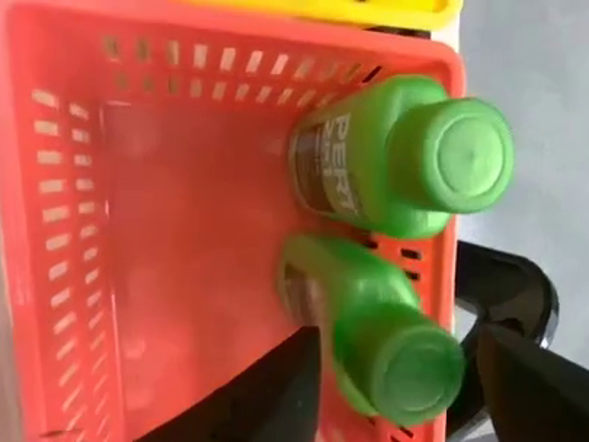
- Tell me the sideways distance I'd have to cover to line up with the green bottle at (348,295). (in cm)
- 1.4 centimeters to the left
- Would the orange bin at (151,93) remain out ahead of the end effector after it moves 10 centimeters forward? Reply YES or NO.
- NO
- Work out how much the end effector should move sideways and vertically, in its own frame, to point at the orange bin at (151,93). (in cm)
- 7.8 centimeters to the left, then 5.4 centimeters up
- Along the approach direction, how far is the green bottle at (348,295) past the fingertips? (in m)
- 0.011 meters
